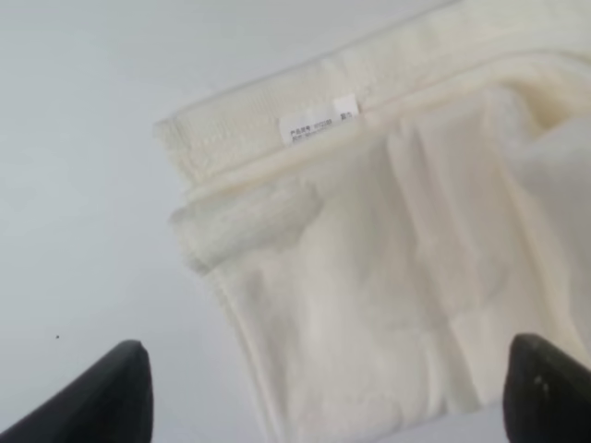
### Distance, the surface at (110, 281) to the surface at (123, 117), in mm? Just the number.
65

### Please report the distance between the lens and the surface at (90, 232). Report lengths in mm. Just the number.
220

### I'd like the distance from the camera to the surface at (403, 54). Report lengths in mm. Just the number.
197

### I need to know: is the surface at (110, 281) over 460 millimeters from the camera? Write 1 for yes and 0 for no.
0

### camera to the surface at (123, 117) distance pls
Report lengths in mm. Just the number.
208

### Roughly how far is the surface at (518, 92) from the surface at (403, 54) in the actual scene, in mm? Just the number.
42

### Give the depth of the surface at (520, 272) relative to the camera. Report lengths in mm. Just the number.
214

